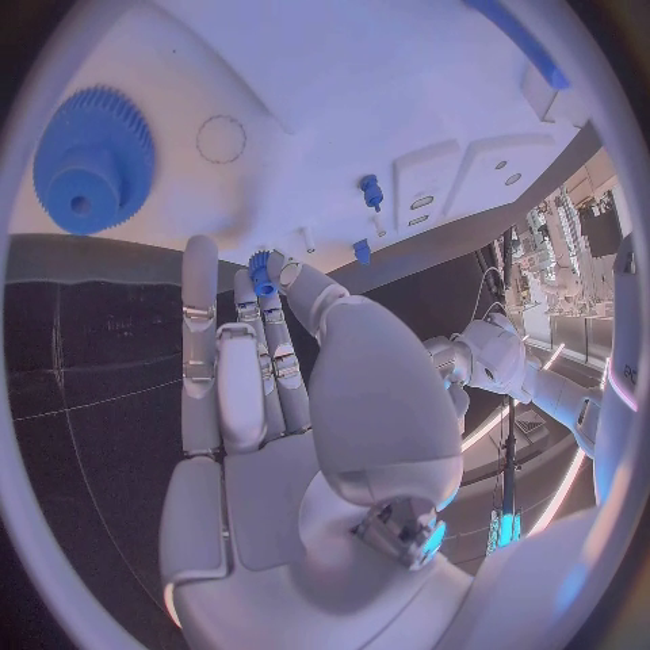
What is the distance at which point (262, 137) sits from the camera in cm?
6.8

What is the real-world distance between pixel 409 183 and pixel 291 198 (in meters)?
0.093

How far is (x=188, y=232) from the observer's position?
10.7cm

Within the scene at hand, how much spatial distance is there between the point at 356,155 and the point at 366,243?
13.3cm

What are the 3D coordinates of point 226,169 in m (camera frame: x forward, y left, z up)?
(0.077, 0.049, 0.066)

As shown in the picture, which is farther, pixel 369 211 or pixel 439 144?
pixel 369 211

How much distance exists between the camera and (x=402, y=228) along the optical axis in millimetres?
195

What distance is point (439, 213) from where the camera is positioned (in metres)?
0.179

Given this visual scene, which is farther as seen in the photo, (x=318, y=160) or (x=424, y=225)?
(x=424, y=225)

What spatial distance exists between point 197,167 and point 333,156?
0.077m

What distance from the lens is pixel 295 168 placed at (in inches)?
3.68

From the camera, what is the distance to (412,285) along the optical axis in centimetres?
64.3

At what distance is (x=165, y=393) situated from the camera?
0.439 meters

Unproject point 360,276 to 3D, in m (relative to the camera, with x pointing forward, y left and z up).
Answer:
(0.429, -0.102, 0.092)

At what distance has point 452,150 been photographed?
0.292 ft

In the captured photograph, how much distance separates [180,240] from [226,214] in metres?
0.042

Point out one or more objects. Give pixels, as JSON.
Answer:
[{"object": "large blue gear", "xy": [92, 161]}, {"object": "small blue gear", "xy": [260, 264]}]

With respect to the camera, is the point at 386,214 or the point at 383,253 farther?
the point at 383,253
